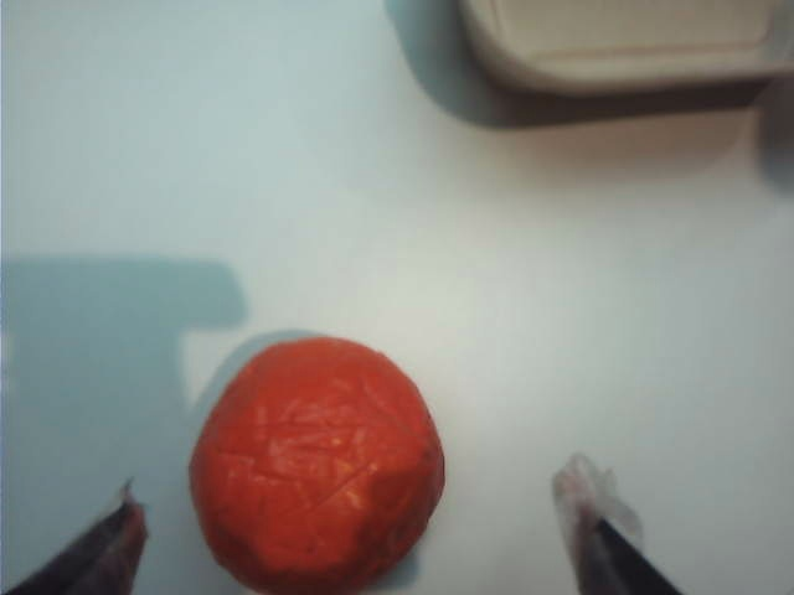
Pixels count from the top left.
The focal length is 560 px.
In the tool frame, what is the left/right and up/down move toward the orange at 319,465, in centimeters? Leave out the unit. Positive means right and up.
-1.2, -2.1
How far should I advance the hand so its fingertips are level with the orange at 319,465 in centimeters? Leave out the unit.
3.4
